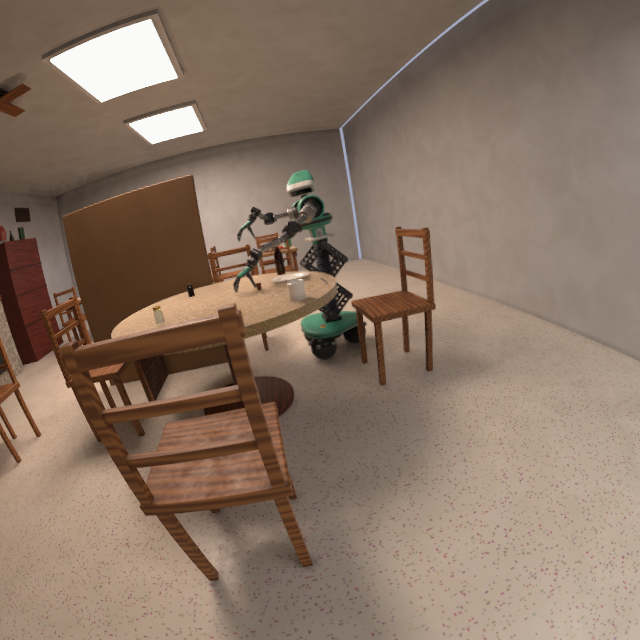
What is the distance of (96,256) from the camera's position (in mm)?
2251

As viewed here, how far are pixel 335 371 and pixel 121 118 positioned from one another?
4407mm

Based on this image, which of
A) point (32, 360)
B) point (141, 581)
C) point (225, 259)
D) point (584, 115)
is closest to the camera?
point (141, 581)

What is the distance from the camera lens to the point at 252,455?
861 millimetres

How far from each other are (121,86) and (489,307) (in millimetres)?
4699

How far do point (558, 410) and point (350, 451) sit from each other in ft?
3.937

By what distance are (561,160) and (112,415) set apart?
3127 millimetres

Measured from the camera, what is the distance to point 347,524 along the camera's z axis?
3.508ft

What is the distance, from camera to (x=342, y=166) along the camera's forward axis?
667.5cm

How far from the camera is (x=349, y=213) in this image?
7028 mm

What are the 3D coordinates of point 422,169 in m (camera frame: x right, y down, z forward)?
(1.450, -2.129, 3.976)

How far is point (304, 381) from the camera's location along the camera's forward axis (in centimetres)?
226.2

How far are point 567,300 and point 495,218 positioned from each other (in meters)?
1.183

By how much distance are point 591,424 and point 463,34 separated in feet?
12.295

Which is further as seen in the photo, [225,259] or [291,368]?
[225,259]

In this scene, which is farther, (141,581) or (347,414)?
(347,414)

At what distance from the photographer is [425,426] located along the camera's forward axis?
156.4cm

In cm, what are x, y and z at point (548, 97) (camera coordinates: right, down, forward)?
(188.1, -183.2, 166.0)

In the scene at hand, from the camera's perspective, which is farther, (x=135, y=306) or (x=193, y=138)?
(x=193, y=138)

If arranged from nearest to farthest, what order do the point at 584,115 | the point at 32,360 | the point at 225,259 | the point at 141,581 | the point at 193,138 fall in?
1. the point at 141,581
2. the point at 584,115
3. the point at 32,360
4. the point at 193,138
5. the point at 225,259

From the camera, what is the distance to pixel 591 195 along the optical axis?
5.425 feet

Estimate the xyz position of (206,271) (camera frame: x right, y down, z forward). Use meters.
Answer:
(-0.951, -0.407, 2.519)

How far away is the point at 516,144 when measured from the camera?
2237mm
